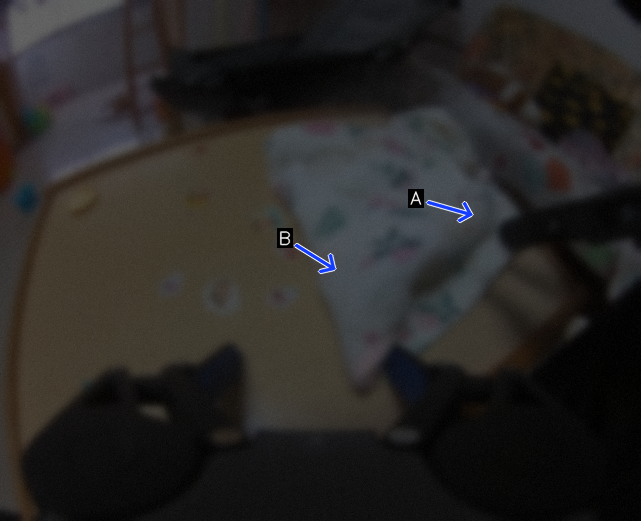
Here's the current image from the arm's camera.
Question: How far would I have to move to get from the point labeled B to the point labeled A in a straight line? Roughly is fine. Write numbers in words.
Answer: eleven centimetres

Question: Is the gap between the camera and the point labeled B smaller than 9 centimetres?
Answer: no

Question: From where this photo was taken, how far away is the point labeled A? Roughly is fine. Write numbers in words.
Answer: twenty centimetres

